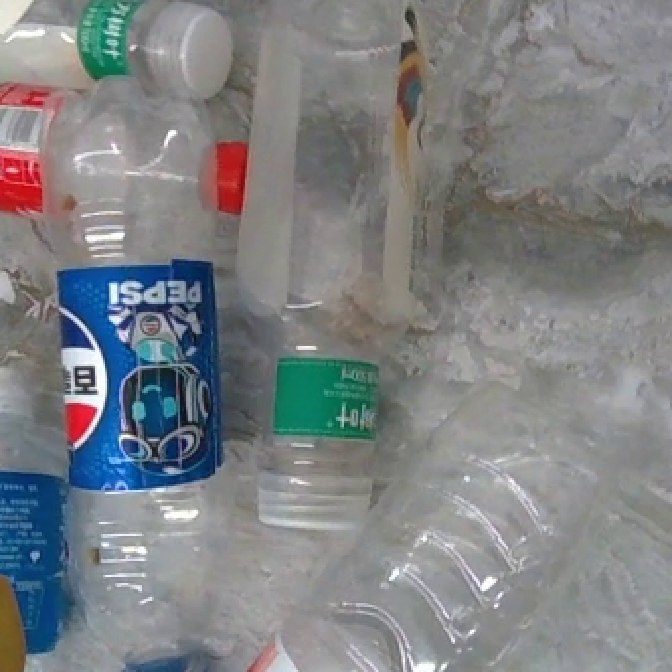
<question>Which horizontal and vertical shift centers the end effector on the barcode-labelled bottle at column 388, row 631, in cm?</question>
<answer>right by 0.8; down by 11.9</answer>
<question>How much lateral travel brings the tool tip in line with the green-labelled bottle at column 325, row 418, in cm?</question>
<answer>left by 1.3</answer>
<question>By how much should the gripper move forward to bring its tips level with the barcode-labelled bottle at column 388, row 631, in cm? Leave out the unit.</question>
<answer>10.6</answer>
<question>Ignoring left-right and up-down, how far ahead of the fingers along the approach axis is the Pepsi bottle at column 139, row 376, in cm? Leave out the unit.</question>
<answer>15.8</answer>
<question>The Pepsi bottle at column 139, row 376, left or right of the fingertips, and how much, in cm?</question>
<answer>left by 7.5</answer>
<question>Would a 32 cm advance of the TCP along its approach vector fall short of the green-labelled bottle at column 325, row 418?</question>
<answer>No.</answer>
